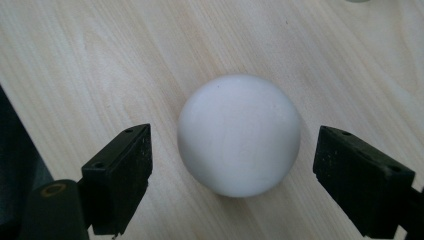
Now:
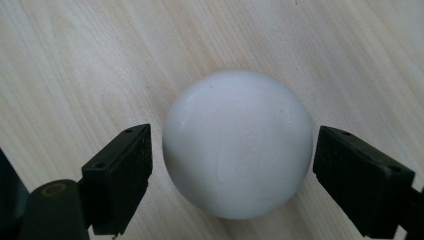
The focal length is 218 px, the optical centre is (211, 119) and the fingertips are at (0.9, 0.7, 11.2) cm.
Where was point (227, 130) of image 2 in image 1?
[230, 121]
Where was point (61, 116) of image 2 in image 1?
[87, 115]
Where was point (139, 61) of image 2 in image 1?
[155, 69]
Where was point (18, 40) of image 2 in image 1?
[55, 51]
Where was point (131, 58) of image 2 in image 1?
[149, 66]
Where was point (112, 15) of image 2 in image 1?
[134, 31]
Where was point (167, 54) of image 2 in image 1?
[179, 63]
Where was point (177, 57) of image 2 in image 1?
[188, 66]
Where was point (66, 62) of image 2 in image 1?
[94, 70]
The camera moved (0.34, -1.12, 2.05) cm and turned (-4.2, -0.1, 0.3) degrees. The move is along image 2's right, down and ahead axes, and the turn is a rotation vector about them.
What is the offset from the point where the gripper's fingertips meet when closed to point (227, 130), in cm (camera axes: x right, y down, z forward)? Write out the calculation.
Match in image 1: (230, 121)
Lens distortion: small
Without the rotation = (230, 121) rotated by (4.2, 0.1, -0.3) degrees = (230, 105)
Parallax in y = 105 - 130 = -25 px
Pixels from centre = 105 - 119 = -14 px
Depth = (focal length * move down - pixels from centre * move ahead) / parallax = (218 * (-1.12) - (-14) * 2.05) / (-25) = (-244.16 - (-28.7)) / (-25) = -215.46 / (-25) = 8.6 cm
Right of the camera = (x - centre x) * depth / focal length = (227 - 211) * 8.6 / 218 = 0.6 cm
Down from the camera = (y - centre y) * depth / focal length = (130 - 119) * 8.6 / 218 = 0.4 cm
From the fingertips = (right, down, depth) - fingertips = (0.6, 0.4, 8.6) - (0.9, 0.7, 11.2) = (-0.3, -0.3, -2.6) cm
Would closing now pinch that exact spot? maybe
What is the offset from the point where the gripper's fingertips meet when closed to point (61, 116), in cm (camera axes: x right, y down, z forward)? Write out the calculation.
Match in image 1: (87, 115)
Lens distortion: small
Without the rotation = (87, 115) rotated by (4.2, 0.1, -0.3) degrees = (87, 100)
Parallax in x = 87 - 61 = 26 px
Pixels from centre = 87 - 211 = -124 px
Depth = (focal length * move right - pixels from centre * move ahead) / parallax = (218 * 0.34 - (-124) * 2.05) / 26 = (74.12 - (-254.2)) / 26 = 328.32 / 26 = 12.6 cm
Right of the camera = (x - centre x) * depth / focal length = (61 - 211) * 12.6 / 218 = -8.7 cm
Down from the camera = (y - centre y) * depth / focal length = (116 - 119) * 12.6 / 218 = -0.2 cm
From the fingertips = (right, down, depth) - fingertips = (-8.7, -0.2, 12.6) - (0.9, 0.7, 11.2) = (-9.6, -0.9, 1.4) cm
Would closing now pinch that exact spot? no
